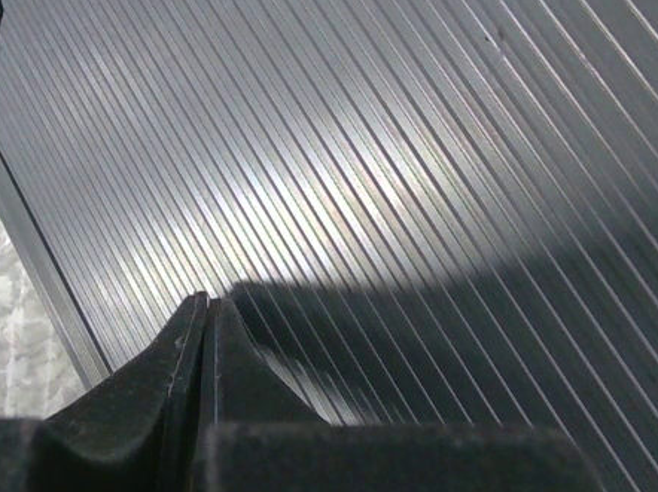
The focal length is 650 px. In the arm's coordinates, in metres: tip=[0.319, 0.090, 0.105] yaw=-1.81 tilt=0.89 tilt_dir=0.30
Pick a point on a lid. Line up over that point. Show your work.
Lid: pixel (423, 100)
Going straight down, the gripper lands at: (220, 306)
Gap right in the picture ≈ 0.045 m
Gap up in the picture ≈ 0.047 m
Picture right, in the arm's axes = (cos(yaw), sin(yaw)) = (cos(-1.81), sin(-1.81)) = (-0.237, -0.972)
Picture up, in the arm's axes = (-sin(yaw), cos(yaw)) = (0.972, -0.237)
Move = gap right × picture right + gap up × picture up = 0.045 × (-0.237, -0.972) + 0.047 × (0.972, -0.237) = (0.035, -0.055) m
Target = tip + move = (0.319, 0.090) + (0.035, -0.055) = (0.354, 0.035) m
Distance to move = √(0.035² + (-0.055)²) = 0.065 m
Lined up before the move (within 0.02 m)? 0.065 ≥ 0.02, so no
